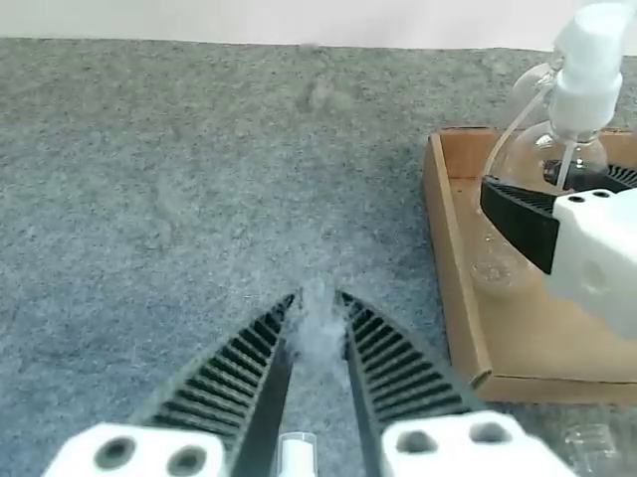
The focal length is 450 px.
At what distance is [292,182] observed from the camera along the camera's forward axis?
12.04 inches

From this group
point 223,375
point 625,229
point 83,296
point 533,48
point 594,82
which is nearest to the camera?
point 223,375

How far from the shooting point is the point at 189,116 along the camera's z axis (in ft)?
1.120

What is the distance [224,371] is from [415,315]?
169 mm

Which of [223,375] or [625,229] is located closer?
[223,375]

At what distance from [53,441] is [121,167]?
176 millimetres

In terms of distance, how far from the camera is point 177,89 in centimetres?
35.9

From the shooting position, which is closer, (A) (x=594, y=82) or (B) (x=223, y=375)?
(B) (x=223, y=375)

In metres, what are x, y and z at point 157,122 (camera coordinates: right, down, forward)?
(-0.120, -0.086, 0.338)

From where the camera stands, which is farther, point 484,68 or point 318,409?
point 484,68

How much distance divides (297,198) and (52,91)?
0.731 ft

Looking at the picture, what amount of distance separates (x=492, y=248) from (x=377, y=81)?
17.4 cm

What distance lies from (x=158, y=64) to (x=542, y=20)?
0.320m

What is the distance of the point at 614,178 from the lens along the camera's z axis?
207 millimetres

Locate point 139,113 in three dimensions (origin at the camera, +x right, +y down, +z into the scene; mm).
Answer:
(-135, -95, 343)

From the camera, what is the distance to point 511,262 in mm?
267

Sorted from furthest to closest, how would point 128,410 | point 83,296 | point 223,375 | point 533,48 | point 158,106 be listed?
1. point 533,48
2. point 158,106
3. point 83,296
4. point 128,410
5. point 223,375

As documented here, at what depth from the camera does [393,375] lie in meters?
0.096

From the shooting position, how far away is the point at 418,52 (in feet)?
1.280

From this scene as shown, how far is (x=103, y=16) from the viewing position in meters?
0.386

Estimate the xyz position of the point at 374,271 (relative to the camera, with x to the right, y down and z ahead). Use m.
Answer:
(0.034, 0.020, 0.266)

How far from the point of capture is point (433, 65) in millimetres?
380

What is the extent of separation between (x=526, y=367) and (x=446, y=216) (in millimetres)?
88
